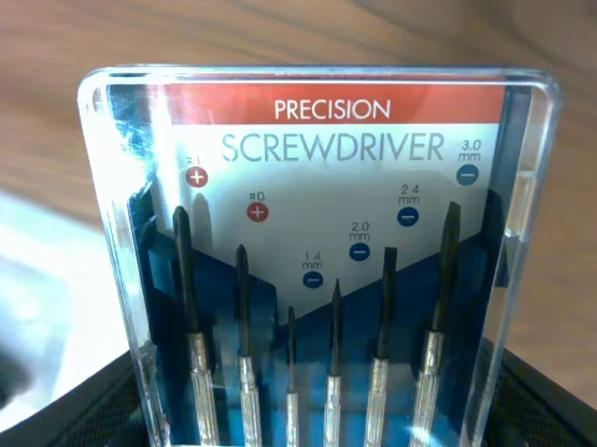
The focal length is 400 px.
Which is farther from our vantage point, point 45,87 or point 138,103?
point 45,87

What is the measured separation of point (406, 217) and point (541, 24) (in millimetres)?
278

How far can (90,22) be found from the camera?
0.297 meters

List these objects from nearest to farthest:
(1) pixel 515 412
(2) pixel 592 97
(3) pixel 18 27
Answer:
(1) pixel 515 412 < (2) pixel 592 97 < (3) pixel 18 27

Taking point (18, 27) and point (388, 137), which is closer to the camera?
point (388, 137)

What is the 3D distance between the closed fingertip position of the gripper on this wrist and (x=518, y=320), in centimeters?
25.4

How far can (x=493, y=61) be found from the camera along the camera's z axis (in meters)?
0.275

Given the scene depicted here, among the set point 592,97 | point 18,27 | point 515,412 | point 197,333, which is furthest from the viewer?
point 18,27

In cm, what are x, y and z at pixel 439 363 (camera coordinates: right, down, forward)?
(3.0, 3.0, 8.6)

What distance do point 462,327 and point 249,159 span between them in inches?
2.16

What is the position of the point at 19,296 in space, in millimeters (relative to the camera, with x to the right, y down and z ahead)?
(-219, 57, 320)

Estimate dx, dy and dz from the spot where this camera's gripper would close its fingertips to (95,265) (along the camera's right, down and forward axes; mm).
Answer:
(-158, -2, 217)

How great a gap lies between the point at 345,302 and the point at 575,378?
29.9cm

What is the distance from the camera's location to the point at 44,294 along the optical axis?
0.318 meters

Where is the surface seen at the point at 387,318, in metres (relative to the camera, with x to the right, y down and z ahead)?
(0.019, 0.020, 0.084)

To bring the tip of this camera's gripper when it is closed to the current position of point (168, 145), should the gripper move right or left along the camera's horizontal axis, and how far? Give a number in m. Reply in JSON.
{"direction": "left", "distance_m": 0.025}

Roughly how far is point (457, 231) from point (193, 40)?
27.4 cm

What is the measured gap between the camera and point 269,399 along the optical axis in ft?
0.302

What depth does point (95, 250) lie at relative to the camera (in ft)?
1.021

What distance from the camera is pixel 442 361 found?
0.086 m

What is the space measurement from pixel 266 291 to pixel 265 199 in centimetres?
2.0

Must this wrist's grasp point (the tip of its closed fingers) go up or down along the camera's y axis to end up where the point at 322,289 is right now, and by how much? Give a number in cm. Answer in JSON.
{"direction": "up", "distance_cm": 2.1}

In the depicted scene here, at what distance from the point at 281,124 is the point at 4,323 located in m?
0.355

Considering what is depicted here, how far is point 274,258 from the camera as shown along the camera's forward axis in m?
0.081

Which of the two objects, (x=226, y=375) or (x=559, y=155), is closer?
(x=226, y=375)

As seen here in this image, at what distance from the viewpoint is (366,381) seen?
90 mm

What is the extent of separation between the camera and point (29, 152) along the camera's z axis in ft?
1.014
